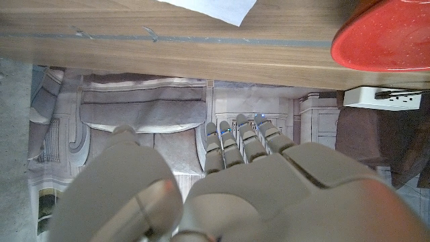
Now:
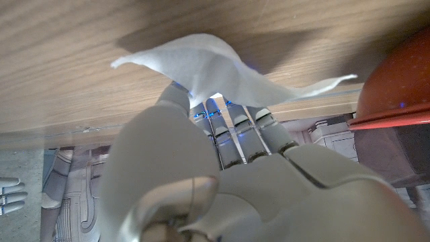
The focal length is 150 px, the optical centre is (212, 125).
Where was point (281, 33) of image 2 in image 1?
out of view
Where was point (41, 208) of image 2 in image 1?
[30, 122]
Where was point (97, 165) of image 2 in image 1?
[88, 91]
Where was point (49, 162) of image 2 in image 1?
[38, 79]
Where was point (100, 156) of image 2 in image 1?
[92, 83]
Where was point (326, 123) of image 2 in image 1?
[318, 96]
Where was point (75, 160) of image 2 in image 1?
[66, 83]
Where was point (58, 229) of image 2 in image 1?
[46, 145]
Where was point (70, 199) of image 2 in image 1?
[59, 120]
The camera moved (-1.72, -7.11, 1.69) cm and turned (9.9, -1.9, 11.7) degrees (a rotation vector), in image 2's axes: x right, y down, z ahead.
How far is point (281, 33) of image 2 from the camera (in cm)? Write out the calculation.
Same point in image 1: out of view, so can't triangulate
Depth by eye ~ 9.9 cm
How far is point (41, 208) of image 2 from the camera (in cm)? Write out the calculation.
Same point in image 1: (30, 122)
Lens distortion: small, but non-square pixels can throw off triangulation
Depth by eye ~ 65.8 cm
